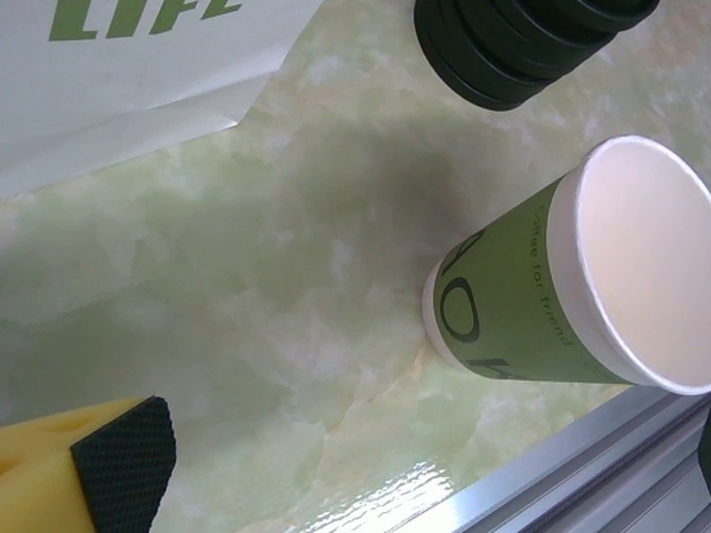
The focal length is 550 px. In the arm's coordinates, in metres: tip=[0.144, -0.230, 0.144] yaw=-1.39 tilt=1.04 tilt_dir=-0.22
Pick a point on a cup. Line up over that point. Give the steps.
Cup: at (566, 306)
Where the gripper would land: (234, 423)
Offset right in the image ≈ 0.068 m
Offset up in the image ≈ 0.033 m
Image right, in the arm's axes = (cos(yaw), sin(yaw)) = (cos(-1.39), sin(-1.39)) = (0.180, -0.984)
Image up, in the arm's axes = (-sin(yaw), cos(yaw)) = (0.984, 0.180)
Move = offset right * image right + offset up * image up = 0.068 * (0.180, -0.984) + 0.033 * (0.984, 0.180) = (0.045, -0.061) m
Goal = tip + move = (0.144, -0.230) + (0.045, -0.061) = (0.189, -0.291) m
Length of the move = sqrt(0.045^2 + (-0.061)^2) = 0.076 m
Lined up to begin with (within 0.02 m)? 0.076 >= 0.02, so no
